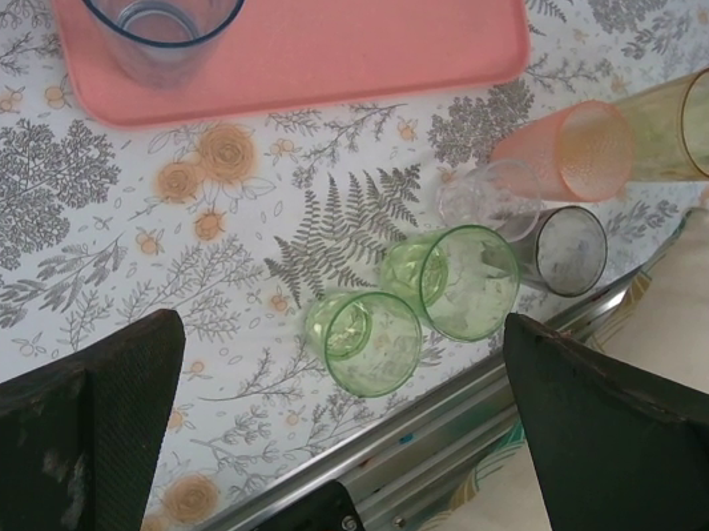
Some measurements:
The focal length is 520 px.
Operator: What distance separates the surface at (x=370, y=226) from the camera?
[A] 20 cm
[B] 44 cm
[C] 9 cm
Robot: B
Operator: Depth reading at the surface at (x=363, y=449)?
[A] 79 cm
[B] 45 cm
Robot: B
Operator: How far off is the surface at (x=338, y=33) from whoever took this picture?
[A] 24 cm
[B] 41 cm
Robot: B
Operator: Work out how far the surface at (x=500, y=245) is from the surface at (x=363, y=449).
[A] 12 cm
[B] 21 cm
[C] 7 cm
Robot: B
